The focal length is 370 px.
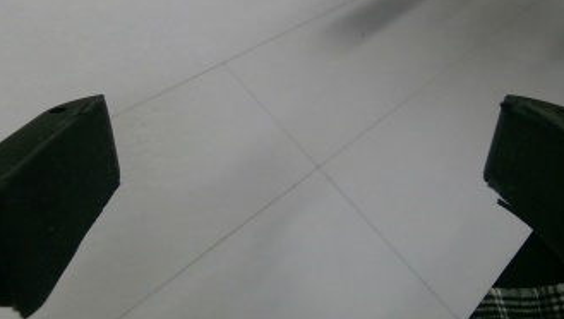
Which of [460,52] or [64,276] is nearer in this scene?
[64,276]

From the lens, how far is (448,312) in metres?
0.192

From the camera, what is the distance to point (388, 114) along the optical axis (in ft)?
0.804

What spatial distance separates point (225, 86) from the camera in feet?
0.759

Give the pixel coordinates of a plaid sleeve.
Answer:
(551, 316)

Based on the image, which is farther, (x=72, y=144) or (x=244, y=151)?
(x=244, y=151)

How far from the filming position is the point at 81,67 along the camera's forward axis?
0.718ft

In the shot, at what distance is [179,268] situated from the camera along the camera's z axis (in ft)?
0.583

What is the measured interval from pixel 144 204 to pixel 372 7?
0.749 feet

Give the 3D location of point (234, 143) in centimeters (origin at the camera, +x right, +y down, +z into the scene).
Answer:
(-2.8, -1.0, 21.4)

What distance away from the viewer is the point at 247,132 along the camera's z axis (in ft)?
0.719

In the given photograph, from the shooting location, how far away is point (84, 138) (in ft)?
0.251

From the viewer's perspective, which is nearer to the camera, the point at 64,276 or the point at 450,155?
the point at 64,276

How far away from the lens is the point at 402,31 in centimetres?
28.6

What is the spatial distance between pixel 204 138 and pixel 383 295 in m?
0.126

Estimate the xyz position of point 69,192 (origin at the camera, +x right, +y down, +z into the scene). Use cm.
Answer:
(-4.1, 0.7, 7.2)

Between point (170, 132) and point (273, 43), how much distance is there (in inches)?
3.88

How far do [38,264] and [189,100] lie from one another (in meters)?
0.167
